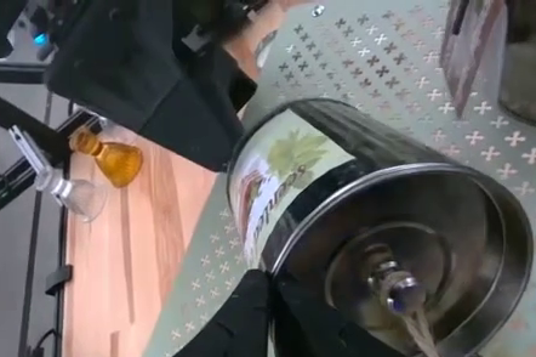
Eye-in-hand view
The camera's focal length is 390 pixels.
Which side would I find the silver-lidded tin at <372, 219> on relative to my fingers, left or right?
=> Right
